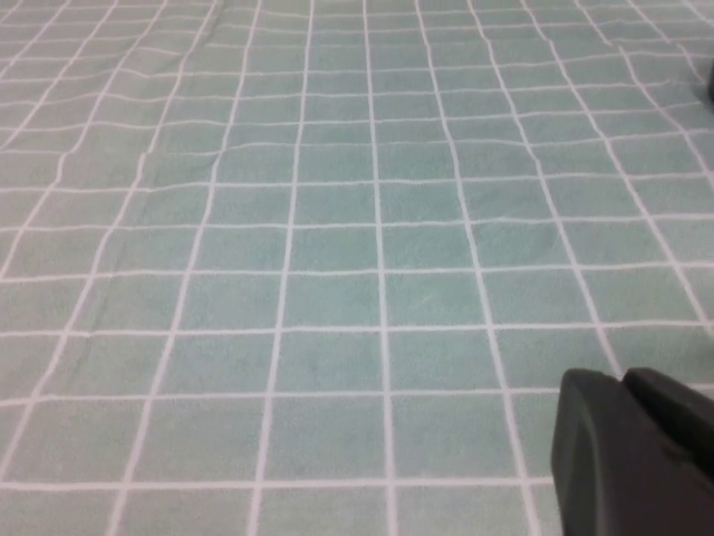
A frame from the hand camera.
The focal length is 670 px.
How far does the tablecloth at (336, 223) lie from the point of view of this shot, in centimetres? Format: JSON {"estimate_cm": 36.3}
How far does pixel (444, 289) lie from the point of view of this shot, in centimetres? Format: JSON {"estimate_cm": 32.1}
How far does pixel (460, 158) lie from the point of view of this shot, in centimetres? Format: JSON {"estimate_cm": 40.9}
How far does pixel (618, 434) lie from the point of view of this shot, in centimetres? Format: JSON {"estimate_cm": 8.7}
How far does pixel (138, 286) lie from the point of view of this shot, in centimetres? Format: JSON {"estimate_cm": 33.1}
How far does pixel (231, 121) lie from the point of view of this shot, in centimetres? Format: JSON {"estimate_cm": 45.3}
